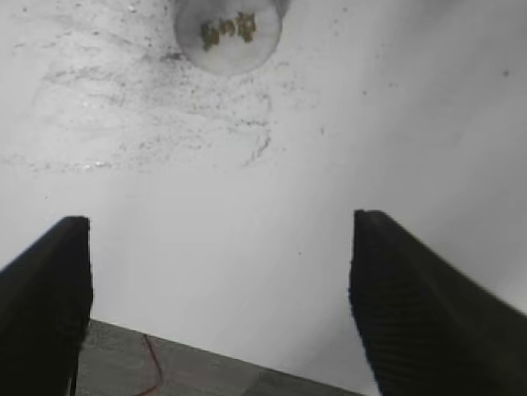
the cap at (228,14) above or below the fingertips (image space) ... above
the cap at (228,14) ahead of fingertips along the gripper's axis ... 3.6 centimetres
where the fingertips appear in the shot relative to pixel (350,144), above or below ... below
